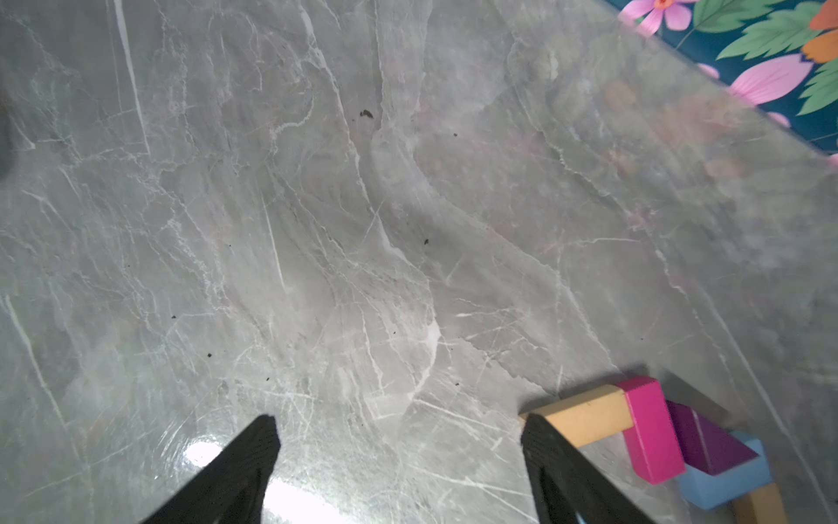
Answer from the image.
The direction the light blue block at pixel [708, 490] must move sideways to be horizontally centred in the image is left.
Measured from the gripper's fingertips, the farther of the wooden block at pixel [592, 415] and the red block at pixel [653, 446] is the red block.
